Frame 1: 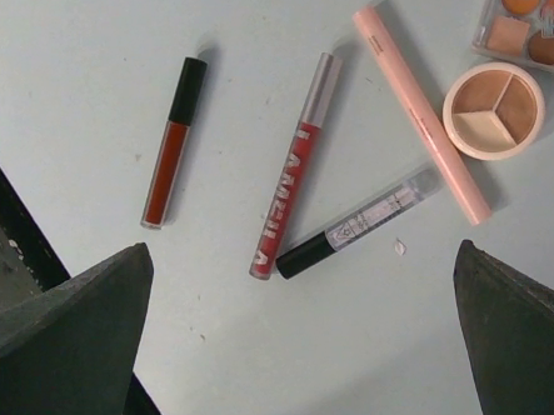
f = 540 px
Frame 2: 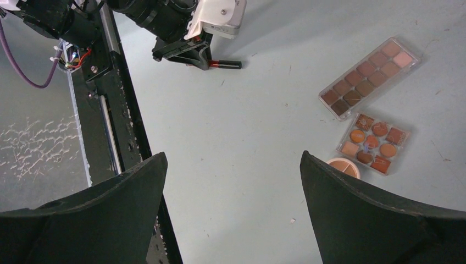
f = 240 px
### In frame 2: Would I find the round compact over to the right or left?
right

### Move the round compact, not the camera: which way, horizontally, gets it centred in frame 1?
left

